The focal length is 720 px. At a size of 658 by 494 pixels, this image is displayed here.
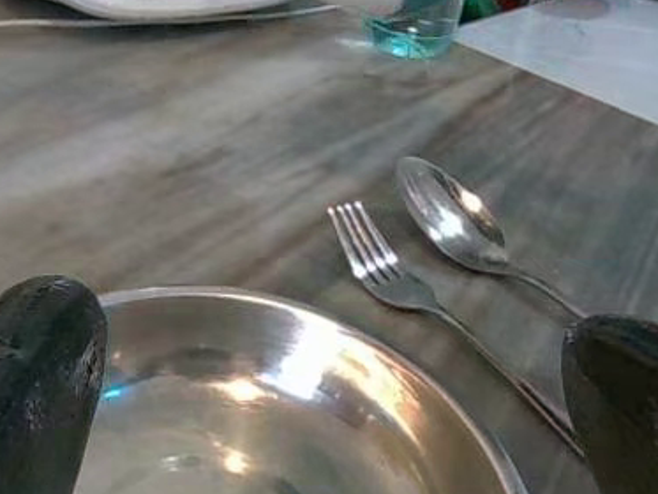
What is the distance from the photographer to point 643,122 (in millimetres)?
532

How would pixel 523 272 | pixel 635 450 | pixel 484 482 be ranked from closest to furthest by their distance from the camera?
pixel 635 450, pixel 484 482, pixel 523 272

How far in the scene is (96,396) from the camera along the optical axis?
3.80 inches

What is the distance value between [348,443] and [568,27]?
59.2 centimetres

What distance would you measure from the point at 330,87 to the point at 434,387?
0.992 ft

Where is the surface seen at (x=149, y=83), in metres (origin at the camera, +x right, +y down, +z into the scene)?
(-0.110, -0.099, 0.437)

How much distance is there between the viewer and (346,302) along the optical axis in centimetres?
29.6

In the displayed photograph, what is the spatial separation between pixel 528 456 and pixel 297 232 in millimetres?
144

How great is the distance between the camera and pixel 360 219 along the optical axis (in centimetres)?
33.7

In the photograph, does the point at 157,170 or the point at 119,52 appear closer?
the point at 157,170

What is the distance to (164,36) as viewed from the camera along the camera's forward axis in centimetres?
50.1

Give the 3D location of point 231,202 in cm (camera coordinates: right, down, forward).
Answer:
(-4.7, -2.1, 34.5)

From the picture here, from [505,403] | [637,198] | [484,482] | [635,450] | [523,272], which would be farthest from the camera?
[637,198]

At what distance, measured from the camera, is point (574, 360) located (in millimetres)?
100

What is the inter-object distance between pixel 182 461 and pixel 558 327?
0.575ft

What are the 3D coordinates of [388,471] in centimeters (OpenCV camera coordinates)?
(1.8, 7.0, 22.1)

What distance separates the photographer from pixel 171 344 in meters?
0.238

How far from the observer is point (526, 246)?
361 millimetres

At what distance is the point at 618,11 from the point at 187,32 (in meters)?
0.483

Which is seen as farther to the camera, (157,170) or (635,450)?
(157,170)

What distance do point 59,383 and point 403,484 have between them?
0.525 ft

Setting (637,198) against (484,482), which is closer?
(484,482)

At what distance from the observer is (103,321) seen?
97 millimetres
